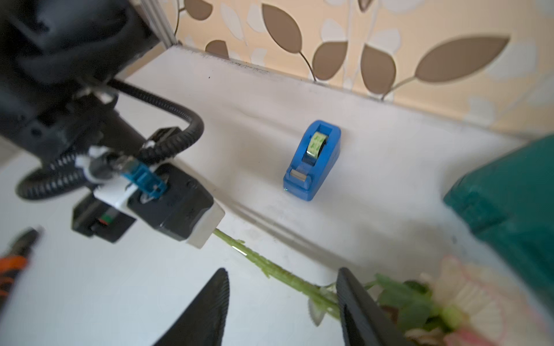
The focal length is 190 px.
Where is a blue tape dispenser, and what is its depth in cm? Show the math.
Pixel: (316, 155)
Endpoints: (295, 196), (331, 124)
Size in pixels = √((331 − 295)² + (196 − 124)²) = 80 px
Actual size ≈ 12.1 cm
Depth = focal length × actual size ÷ size in pixels = 190 × 12.1 ÷ 80 = 28.7 cm
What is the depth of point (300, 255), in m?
0.264
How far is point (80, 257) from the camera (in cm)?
28.7
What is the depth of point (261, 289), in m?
0.246
